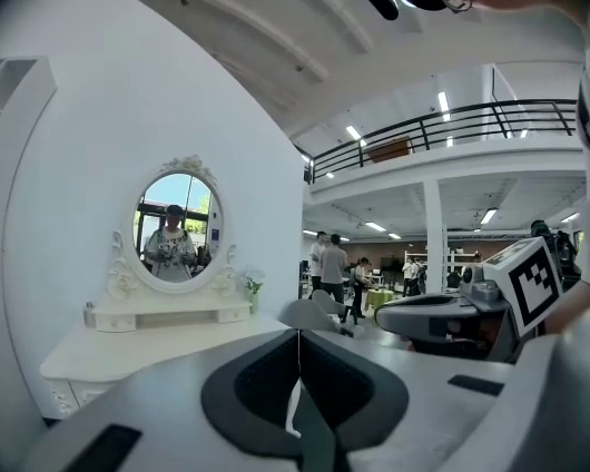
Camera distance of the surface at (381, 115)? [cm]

319.1 centimeters

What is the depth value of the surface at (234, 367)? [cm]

5.8 centimeters

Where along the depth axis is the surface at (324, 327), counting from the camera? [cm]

119.0 centimeters

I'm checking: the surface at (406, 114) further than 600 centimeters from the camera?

no

